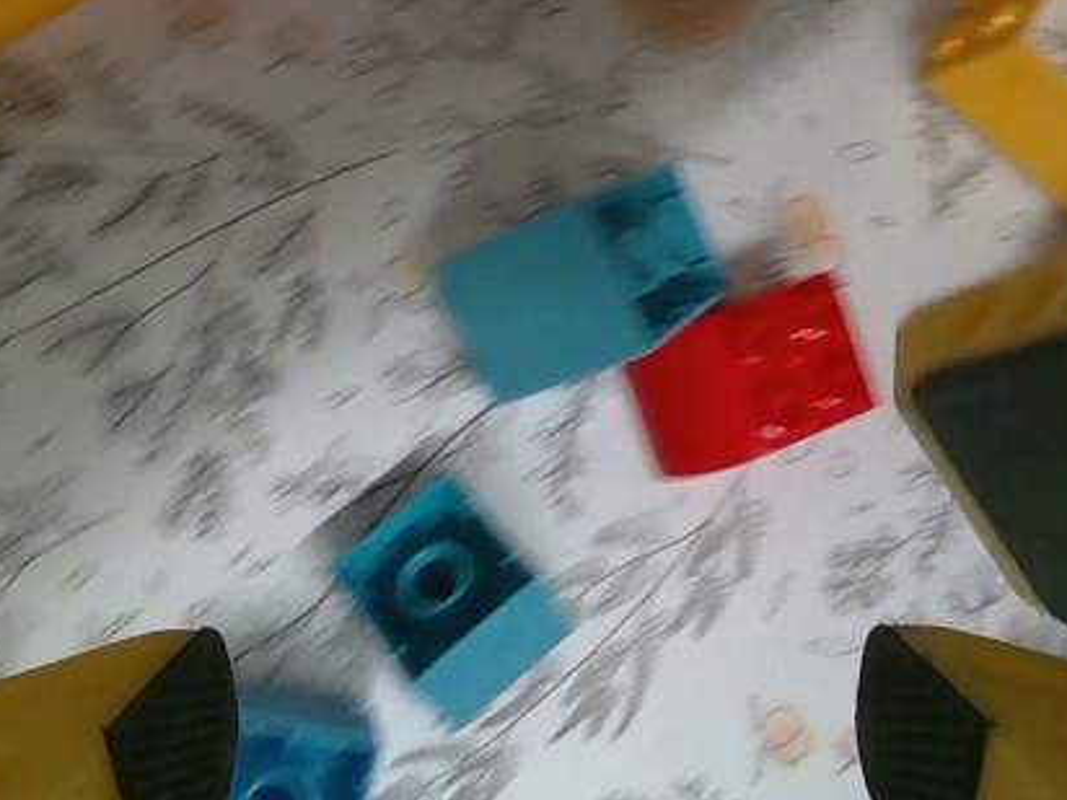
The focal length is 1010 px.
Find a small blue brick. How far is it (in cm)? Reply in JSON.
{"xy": [446, 591], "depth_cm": 19.3}
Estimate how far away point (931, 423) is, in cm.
11.1
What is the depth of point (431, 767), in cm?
21.0
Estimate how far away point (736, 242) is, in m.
0.23
